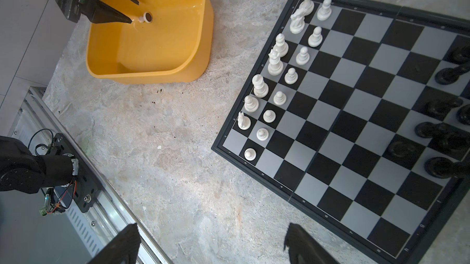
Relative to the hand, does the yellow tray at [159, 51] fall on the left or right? Left
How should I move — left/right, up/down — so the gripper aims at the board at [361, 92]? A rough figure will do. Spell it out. Right one hundred eighty-one millimetres; up thirty-six millimetres
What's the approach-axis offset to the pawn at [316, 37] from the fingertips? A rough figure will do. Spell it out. One hundred eighty-five millimetres
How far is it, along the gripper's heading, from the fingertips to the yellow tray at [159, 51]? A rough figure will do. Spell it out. Three hundred twenty-three millimetres
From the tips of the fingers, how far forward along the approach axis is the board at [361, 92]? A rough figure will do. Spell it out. One hundred forty-two millimetres
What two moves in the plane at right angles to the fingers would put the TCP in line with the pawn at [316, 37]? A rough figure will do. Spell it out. Right one hundred thirty-six millimetres; up ninety-one millimetres
